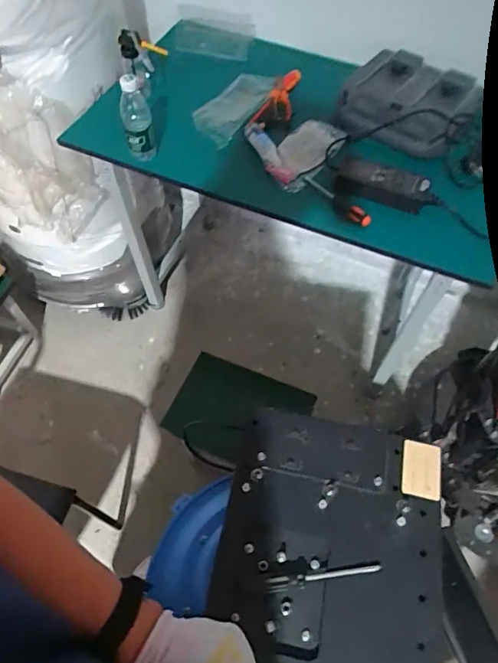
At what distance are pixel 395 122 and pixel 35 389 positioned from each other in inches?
52.85

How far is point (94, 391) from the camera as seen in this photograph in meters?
1.54

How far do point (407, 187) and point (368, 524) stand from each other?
0.72 meters

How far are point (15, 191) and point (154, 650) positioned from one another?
123.5 cm

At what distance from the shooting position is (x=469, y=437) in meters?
1.23

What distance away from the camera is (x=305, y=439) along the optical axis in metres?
0.53

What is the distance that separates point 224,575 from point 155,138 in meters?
0.92

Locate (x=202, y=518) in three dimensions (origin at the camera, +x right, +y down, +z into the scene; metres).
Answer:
(-0.059, 0.237, 0.585)

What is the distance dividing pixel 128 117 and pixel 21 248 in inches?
27.07

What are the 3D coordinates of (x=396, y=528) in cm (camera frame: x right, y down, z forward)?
(15.3, 20.5, 48.1)

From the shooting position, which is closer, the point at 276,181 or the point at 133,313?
the point at 276,181

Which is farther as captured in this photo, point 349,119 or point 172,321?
point 172,321

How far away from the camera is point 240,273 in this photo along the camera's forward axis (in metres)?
1.86

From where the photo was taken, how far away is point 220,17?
51.25 inches

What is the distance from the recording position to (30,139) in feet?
3.82

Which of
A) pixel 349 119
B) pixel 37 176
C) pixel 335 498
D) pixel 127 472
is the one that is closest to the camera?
pixel 335 498

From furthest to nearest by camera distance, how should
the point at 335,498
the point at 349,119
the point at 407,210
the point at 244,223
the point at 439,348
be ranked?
the point at 244,223
the point at 439,348
the point at 349,119
the point at 407,210
the point at 335,498

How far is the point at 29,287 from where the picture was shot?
5.179ft

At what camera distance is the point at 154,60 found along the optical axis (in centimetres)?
111.0

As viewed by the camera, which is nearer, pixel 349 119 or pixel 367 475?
pixel 367 475

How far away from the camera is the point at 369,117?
105.0cm

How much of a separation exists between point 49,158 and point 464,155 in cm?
103.0

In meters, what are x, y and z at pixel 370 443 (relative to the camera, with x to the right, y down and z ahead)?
(0.138, 0.127, 0.526)
